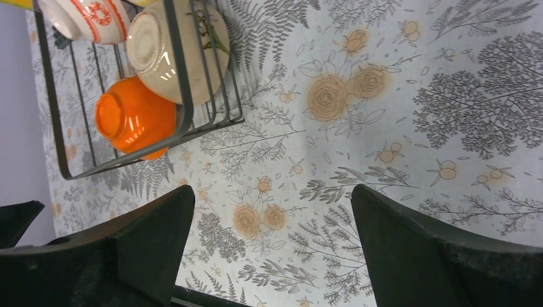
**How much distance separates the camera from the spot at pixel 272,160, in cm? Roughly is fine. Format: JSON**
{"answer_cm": 31}

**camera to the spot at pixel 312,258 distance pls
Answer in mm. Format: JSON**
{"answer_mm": 291}

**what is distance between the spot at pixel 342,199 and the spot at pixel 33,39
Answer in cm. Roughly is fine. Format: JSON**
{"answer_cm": 80}

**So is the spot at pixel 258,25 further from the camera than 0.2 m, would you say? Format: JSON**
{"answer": true}

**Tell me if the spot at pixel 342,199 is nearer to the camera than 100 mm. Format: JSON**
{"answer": false}

